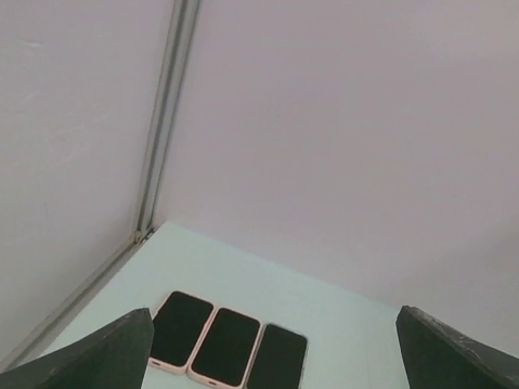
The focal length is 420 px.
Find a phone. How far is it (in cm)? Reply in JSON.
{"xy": [273, 379], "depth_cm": 57.3}
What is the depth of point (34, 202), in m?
0.471
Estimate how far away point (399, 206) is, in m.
0.742
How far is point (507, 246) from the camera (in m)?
0.746
